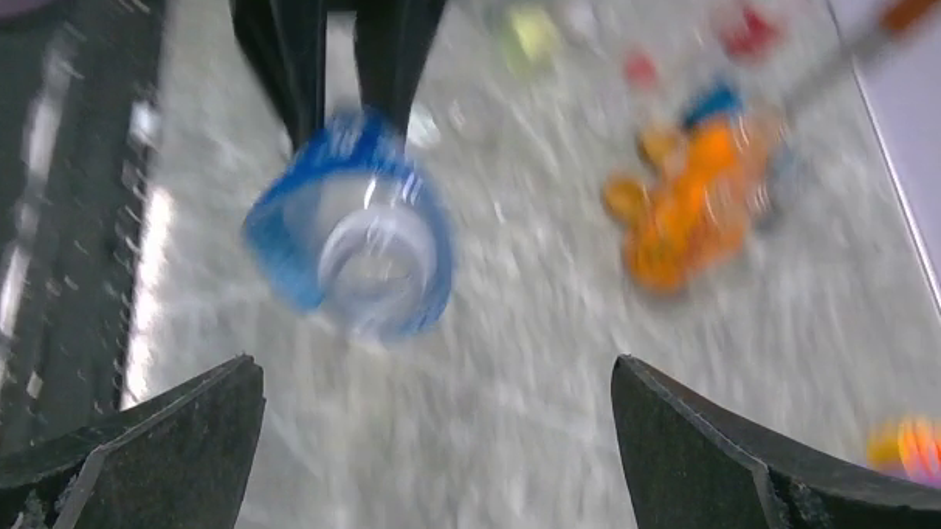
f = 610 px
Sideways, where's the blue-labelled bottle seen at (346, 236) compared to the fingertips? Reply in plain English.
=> The side offset from the fingertips to the blue-labelled bottle seen at (346, 236) works out to 1.0 inches left.
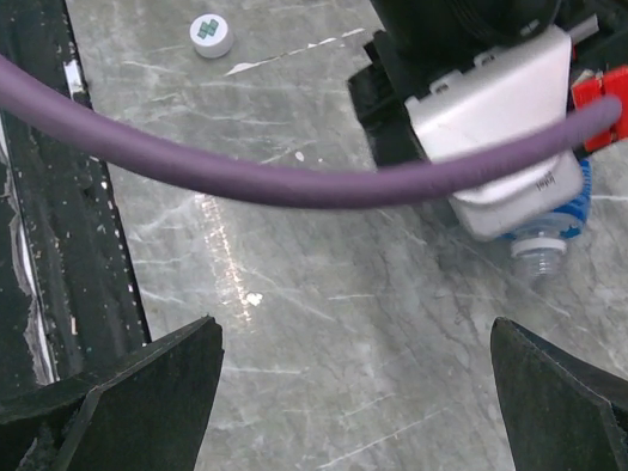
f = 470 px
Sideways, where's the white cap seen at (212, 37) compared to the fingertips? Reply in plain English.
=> The side offset from the fingertips to the white cap seen at (212, 37) works out to 4.5 inches left.
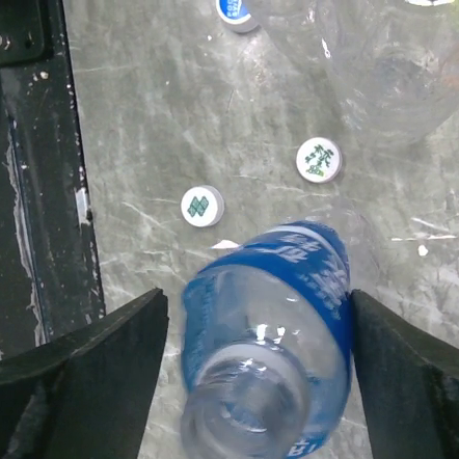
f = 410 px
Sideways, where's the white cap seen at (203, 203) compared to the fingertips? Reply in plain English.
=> The side offset from the fingertips to the white cap seen at (203, 203) works out to 1.8 inches left.
